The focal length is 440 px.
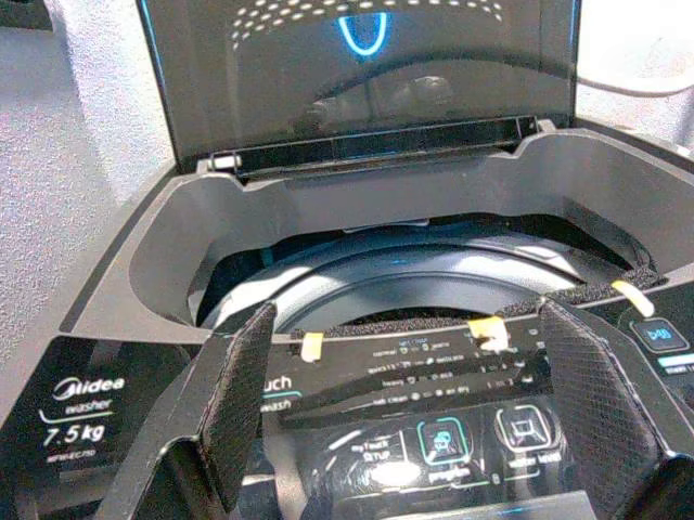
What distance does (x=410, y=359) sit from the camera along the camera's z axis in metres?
0.19

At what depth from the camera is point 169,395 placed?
75 mm

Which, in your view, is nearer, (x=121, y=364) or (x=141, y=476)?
(x=141, y=476)

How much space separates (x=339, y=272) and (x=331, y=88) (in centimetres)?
20.4

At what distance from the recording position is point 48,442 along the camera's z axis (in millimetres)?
175

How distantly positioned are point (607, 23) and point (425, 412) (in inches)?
24.65

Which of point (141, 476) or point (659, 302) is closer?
point (141, 476)

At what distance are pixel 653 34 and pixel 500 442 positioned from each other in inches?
26.04

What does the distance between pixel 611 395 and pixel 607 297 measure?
0.15 meters

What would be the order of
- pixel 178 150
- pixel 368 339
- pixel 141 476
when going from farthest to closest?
pixel 178 150 > pixel 368 339 > pixel 141 476

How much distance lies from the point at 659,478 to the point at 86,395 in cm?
20.7

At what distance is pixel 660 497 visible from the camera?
0.225ft

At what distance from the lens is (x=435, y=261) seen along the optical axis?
528 millimetres

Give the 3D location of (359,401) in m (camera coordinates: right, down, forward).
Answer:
(0.003, 0.058, 0.176)

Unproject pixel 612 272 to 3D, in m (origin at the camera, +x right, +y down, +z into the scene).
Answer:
(0.236, 0.015, 0.396)

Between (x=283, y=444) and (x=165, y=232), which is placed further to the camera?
(x=165, y=232)

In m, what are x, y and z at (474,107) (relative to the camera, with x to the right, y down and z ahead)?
(0.130, -0.158, 0.466)

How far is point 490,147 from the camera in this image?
45.9 centimetres

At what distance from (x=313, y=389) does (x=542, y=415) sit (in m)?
0.09

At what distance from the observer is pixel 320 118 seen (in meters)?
0.46

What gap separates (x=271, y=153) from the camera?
1.468 ft

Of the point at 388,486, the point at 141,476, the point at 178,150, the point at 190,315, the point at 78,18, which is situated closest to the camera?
the point at 141,476

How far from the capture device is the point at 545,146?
1.436 ft
